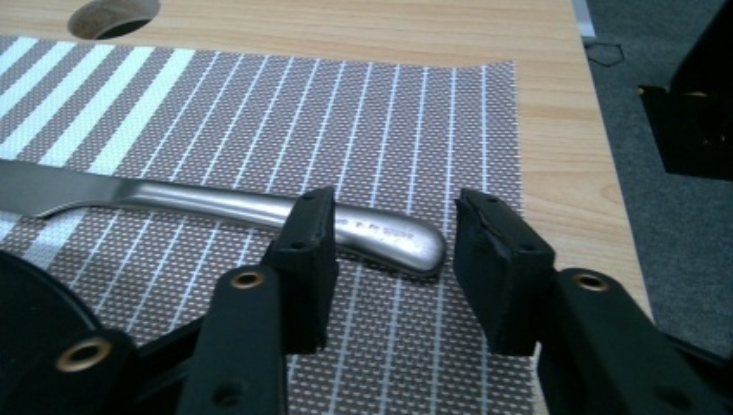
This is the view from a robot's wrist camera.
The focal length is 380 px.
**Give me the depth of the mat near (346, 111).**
About 15.9 cm from the camera.

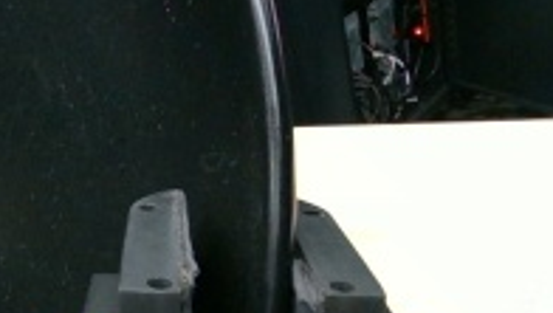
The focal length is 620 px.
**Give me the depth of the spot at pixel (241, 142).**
About 10.0 cm from the camera.

